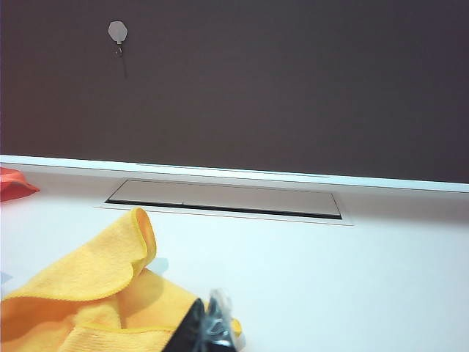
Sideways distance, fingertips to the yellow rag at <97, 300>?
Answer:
Left: 11.8 centimetres
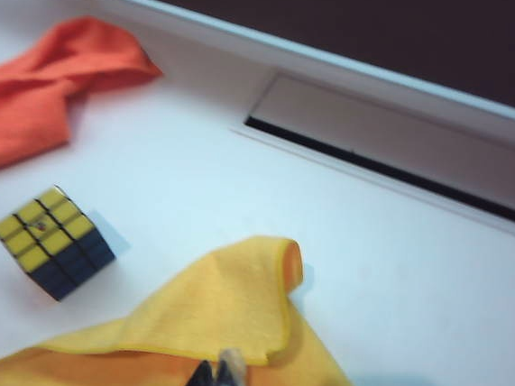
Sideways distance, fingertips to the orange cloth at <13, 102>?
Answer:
Left: 25.0 centimetres
